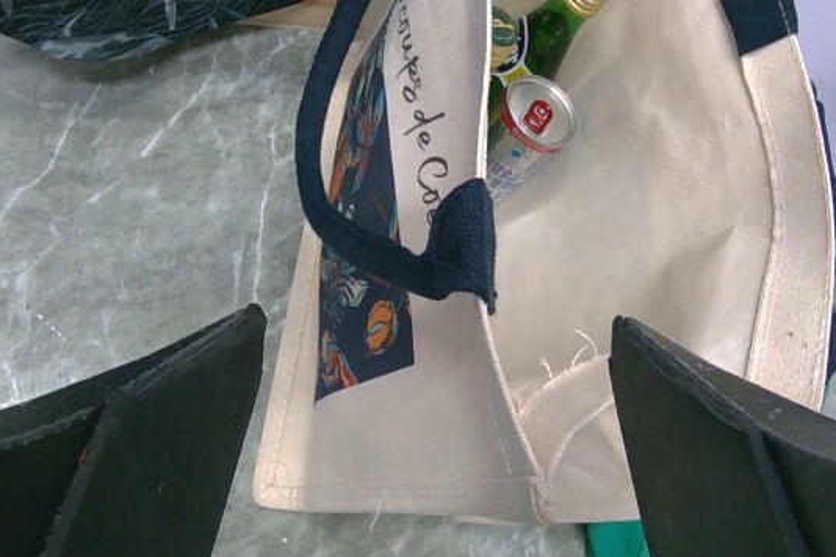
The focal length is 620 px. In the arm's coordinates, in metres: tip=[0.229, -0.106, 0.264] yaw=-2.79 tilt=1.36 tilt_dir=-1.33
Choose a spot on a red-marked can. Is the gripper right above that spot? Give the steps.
Red-marked can: at (533, 124)
Spot straight below the gripper: (249, 454)
Gap right in the picture ≈ 0.114 m
Gap up in the picture ≈ 0.183 m
Picture right, in the arm's axes = (cos(yaw), sin(yaw)) = (cos(-2.79), sin(-2.79)) = (-0.939, -0.344)
Picture up, in the arm's axes = (-sin(yaw), cos(yaw)) = (0.344, -0.939)
Move = gap right × picture right + gap up × picture up = 0.114 × (-0.939, -0.344) + 0.183 × (0.344, -0.939) = (-0.044, -0.211) m
Target = tip + move = (0.229, -0.106) + (-0.044, -0.211) = (0.185, -0.317) m
Length of the move = √((-0.044)² + (-0.211)²) = 0.216 m
Lined up (within 0.02 m)? 0.216 ≥ 0.02, so no
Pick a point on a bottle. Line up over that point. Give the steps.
Bottle: at (547, 32)
Spot straight below the gripper: (249, 454)
Gap right in the picture ≈ 0.116 m
Gap up in the picture ≈ 0.243 m
Picture right, in the arm's axes = (cos(yaw), sin(yaw)) = (cos(-2.79), sin(-2.79)) = (-0.939, -0.344)
Picture up, in the arm's axes = (-sin(yaw), cos(yaw)) = (0.344, -0.939)
Move = gap right × picture right + gap up × picture up = 0.116 × (-0.939, -0.344) + 0.243 × (0.344, -0.939) = (-0.025, -0.268) m
Target = tip + move = (0.229, -0.106) + (-0.025, -0.268) = (0.204, -0.374) m
Length of the move = √((-0.025)² + (-0.268)²) = 0.269 m
Lined up before moving (within 0.02 m)? 0.269 ≥ 0.02, so no
